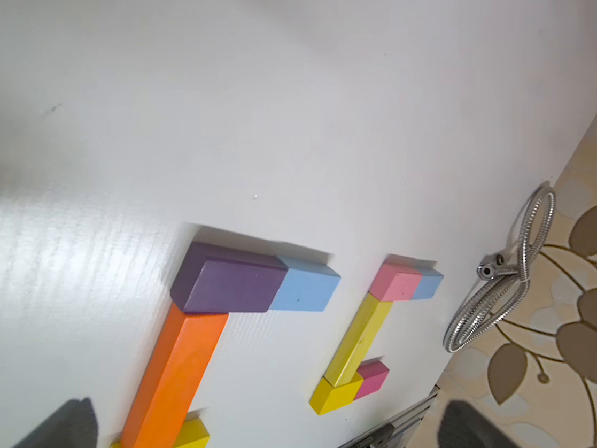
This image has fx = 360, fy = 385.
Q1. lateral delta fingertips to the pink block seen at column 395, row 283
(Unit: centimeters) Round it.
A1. For the pink block seen at column 395, row 283: 11 centimeters to the right.

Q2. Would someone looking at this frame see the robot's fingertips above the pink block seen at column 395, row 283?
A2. No.

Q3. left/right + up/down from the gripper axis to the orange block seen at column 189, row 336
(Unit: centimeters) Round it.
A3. To line the gripper up with the orange block seen at column 189, row 336 in its own frame, it should move 4 centimeters to the left and 4 centimeters down.

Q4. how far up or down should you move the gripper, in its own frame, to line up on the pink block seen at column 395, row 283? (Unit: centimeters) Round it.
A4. The up/down offset of the pink block seen at column 395, row 283 from the tool axis, in the end effector's frame, is 10 centimeters down.

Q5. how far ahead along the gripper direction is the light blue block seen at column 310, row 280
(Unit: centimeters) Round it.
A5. The light blue block seen at column 310, row 280 is 12 centimeters ahead.

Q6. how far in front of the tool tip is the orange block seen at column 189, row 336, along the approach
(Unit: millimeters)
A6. I'd say 72 millimeters.

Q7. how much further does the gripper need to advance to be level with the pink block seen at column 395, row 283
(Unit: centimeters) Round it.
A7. About 19 centimeters, forward only.

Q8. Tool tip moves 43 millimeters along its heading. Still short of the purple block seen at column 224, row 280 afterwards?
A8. Yes

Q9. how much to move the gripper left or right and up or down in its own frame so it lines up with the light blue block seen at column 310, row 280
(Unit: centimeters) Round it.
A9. Aligning the claw with the light blue block seen at column 310, row 280 in the gripper's own frame takes 3 centimeters to the right and 5 centimeters down.

